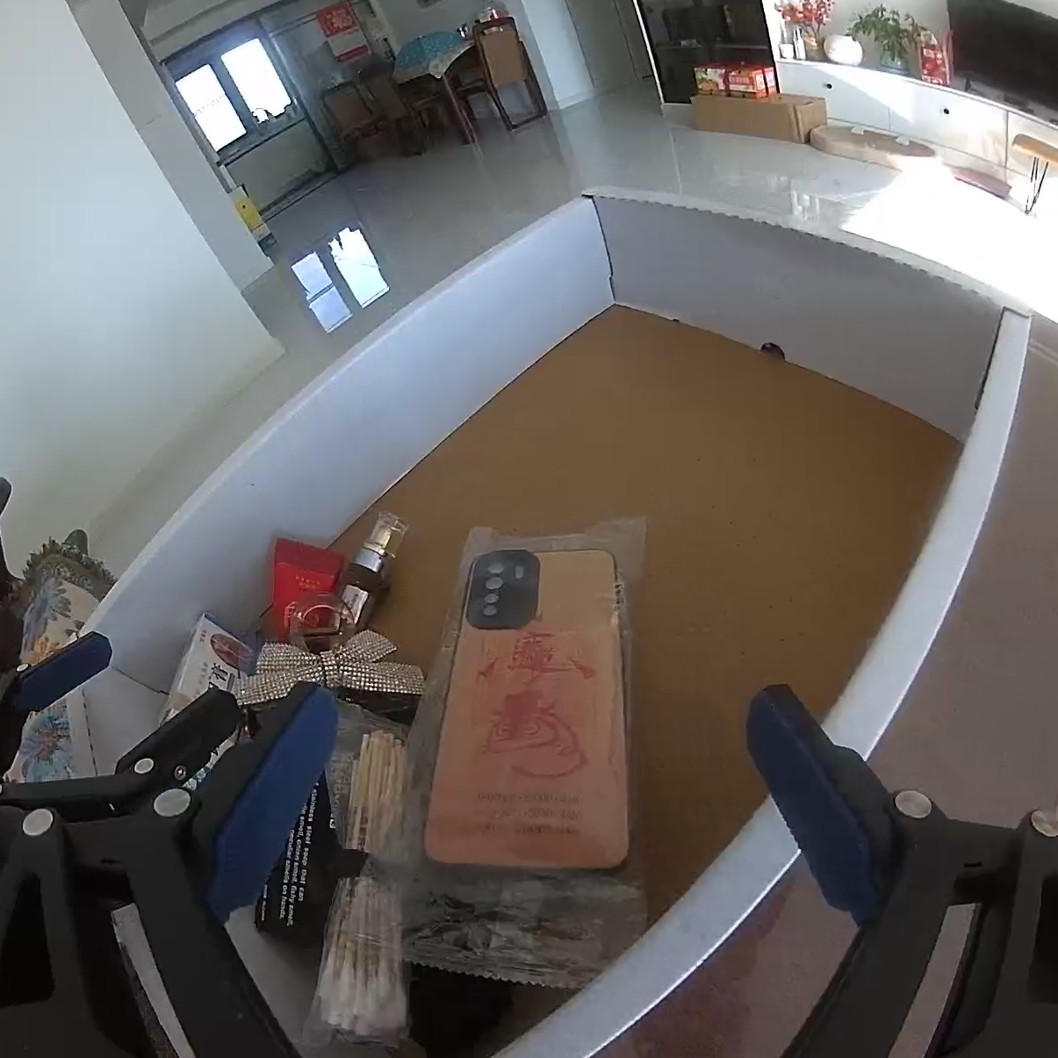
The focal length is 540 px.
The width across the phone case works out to 7.0 cm.
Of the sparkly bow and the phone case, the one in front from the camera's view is the phone case.
